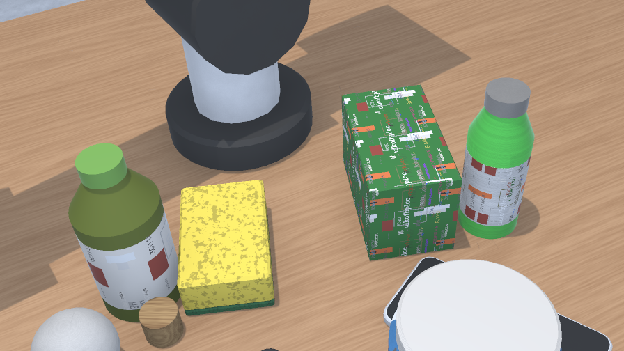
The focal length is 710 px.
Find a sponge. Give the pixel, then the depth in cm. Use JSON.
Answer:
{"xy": [224, 248], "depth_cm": 52.1}

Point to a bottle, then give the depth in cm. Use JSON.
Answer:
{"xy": [496, 161], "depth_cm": 50.6}

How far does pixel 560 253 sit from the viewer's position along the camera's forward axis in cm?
54.7

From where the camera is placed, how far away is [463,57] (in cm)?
74.6

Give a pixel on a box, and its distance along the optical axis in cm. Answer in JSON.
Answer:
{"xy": [400, 173], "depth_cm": 51.2}

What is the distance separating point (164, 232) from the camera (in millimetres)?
493

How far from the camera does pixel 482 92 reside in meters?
0.70

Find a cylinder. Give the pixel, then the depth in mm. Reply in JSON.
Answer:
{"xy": [161, 322], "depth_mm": 491}

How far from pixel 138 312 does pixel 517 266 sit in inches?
11.14

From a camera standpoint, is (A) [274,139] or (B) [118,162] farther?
(A) [274,139]

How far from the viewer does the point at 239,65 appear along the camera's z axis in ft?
1.86

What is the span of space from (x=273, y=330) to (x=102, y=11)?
51.5 centimetres

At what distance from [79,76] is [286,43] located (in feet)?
0.94

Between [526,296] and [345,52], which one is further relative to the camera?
[345,52]

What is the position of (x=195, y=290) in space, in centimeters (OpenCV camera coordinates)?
(-8.2, 8.1, 50.3)

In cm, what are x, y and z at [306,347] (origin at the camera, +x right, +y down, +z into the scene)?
(-0.4, 12.0, 49.8)

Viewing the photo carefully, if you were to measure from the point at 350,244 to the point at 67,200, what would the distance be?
0.823ft

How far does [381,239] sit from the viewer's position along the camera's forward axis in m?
0.54

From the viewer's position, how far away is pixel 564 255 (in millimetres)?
546

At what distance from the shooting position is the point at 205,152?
62.2 centimetres

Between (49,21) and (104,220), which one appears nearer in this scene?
(104,220)
